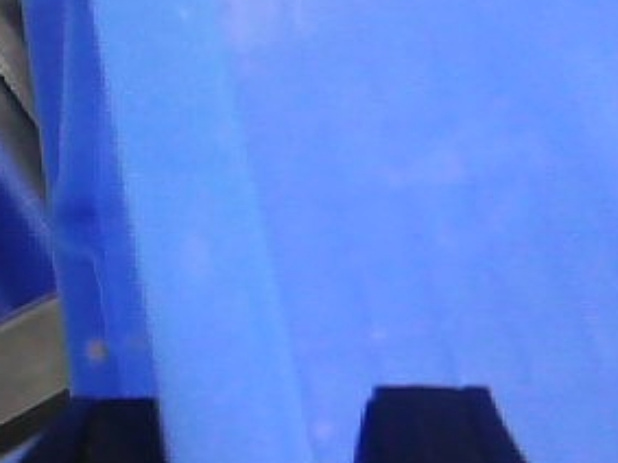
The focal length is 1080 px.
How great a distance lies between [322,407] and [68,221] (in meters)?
0.09

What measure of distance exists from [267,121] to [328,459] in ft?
0.31

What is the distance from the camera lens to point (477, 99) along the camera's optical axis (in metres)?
0.32

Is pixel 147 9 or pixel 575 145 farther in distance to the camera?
pixel 575 145

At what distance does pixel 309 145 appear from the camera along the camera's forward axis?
29.9cm

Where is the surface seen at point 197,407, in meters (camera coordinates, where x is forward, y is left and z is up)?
(0.104, 0.011, -0.017)

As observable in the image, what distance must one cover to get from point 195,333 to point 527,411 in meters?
0.19

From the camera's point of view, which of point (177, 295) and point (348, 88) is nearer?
point (177, 295)

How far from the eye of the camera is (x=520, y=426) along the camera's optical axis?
28.6 centimetres

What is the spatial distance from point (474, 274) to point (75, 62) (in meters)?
0.15

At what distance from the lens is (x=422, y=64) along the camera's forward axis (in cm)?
32.1

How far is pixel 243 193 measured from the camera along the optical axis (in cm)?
10.9

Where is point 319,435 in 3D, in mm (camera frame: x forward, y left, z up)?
(286, -3, -53)

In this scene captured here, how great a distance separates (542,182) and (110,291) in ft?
0.49

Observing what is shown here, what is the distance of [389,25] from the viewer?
32.4 cm

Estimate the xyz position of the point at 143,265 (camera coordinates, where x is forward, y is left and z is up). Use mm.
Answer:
(111, 17, -3)

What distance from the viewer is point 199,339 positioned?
4.21 inches

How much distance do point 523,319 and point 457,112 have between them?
65mm

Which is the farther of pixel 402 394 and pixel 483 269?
pixel 483 269

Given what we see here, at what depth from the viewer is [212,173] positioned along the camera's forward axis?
0.11m

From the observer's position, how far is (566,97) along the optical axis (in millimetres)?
330
